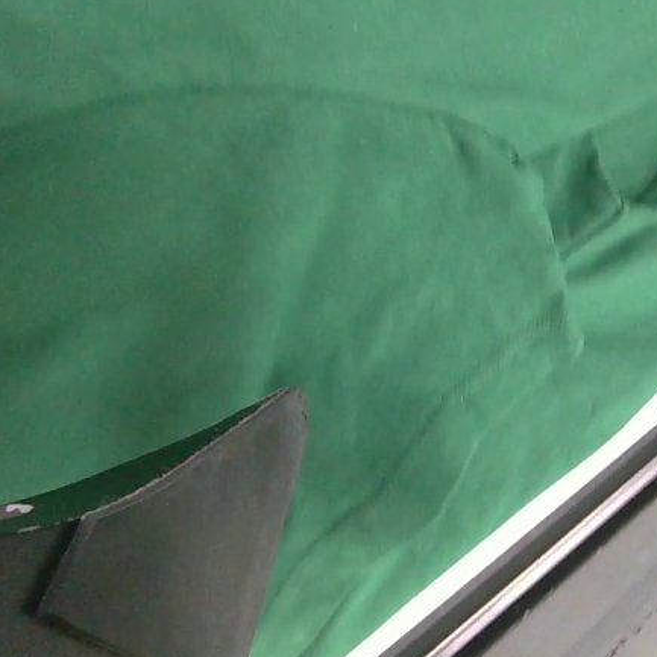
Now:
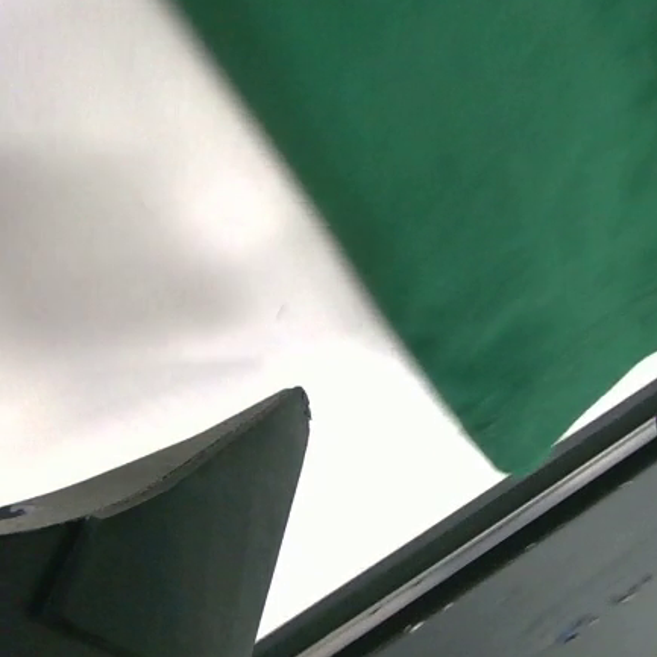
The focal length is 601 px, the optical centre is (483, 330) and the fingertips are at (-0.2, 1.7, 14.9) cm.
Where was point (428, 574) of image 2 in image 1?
[442, 648]
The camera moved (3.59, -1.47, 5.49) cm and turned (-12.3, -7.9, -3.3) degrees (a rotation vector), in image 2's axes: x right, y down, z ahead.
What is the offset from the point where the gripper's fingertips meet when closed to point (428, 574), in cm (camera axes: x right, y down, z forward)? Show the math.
Same point in image 1: (442, 648)
Lens distortion: small
Without the rotation = (442, 648) rotated by (12.3, 7.9, 3.3) degrees = (512, 497)
Disparity in x = 512 - 428 = 84 px
Pixels from centre = 512 - 483 = 29 px
Depth = (focal length · move right - pixels from centre · move ahead) / disparity = (601 · 3.59 - 29 · 5.49) / 84 = (2157.59 - 159.21) / 84 = 1998.38 / 84 = 23.8 cm
Right of the camera = (x - centre x) · depth / focal length = (428 - 483) · 23.8 / 601 = -2.2 cm
Down from the camera = (y - centre y) · depth / focal length = (574 - 330) · 23.8 / 601 = 9.7 cm
Offset = (right, down, depth) - fingertips = (-2.2, 9.7, 23.8) - (-0.2, 1.7, 14.9) = (-2.0, 8.0, 8.9) cm
Between the fingers? no
